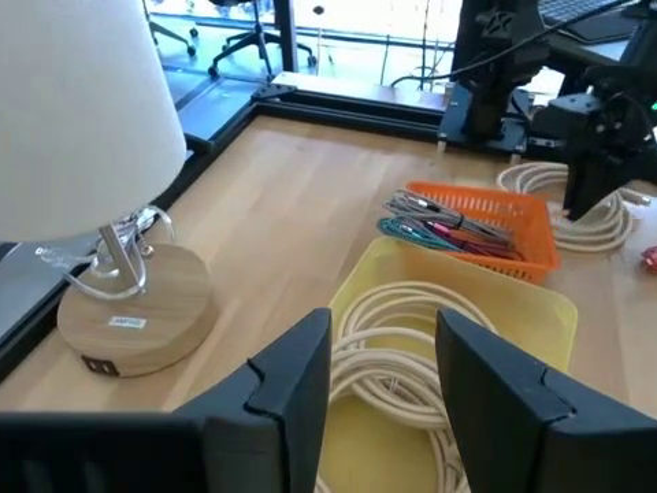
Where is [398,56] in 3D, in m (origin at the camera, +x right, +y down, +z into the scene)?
(0.495, -1.328, 3.094)

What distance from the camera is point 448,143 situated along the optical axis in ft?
2.151

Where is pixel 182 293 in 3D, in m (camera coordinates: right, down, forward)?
(-0.138, 0.045, 0.423)

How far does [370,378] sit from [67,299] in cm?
29.3

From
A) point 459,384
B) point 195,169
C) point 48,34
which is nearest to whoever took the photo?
point 459,384

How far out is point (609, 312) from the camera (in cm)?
43.6

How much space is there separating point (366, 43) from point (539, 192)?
2966 millimetres

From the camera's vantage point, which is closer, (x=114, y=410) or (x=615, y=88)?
(x=114, y=410)

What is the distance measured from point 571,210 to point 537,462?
19.81 inches

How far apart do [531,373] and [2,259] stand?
2.103m

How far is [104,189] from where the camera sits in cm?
27.2

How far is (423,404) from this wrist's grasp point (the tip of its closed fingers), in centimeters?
24.2

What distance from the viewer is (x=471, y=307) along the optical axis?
388mm

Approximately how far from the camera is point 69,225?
271 millimetres

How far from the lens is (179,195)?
588 millimetres

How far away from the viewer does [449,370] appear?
9.2 centimetres

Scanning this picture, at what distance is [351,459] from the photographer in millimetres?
332

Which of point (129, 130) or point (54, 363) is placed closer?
point (129, 130)

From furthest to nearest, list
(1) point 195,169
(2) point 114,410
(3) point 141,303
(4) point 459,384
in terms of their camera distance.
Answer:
(1) point 195,169
(3) point 141,303
(2) point 114,410
(4) point 459,384

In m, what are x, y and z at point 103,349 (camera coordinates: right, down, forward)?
(-0.191, 0.088, 0.379)

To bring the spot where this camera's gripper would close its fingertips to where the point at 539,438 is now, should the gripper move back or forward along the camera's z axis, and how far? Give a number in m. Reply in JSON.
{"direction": "back", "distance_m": 0.051}

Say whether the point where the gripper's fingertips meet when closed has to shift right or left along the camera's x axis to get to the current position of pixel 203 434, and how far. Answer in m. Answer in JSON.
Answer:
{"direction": "left", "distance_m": 0.023}

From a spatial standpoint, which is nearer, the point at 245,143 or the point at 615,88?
the point at 615,88

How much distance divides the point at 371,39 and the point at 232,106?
9.252 feet

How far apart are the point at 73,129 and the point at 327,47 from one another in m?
3.246

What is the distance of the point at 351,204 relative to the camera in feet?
1.869

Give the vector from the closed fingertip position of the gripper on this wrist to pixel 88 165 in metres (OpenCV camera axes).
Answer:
(-0.152, -0.067, 0.151)
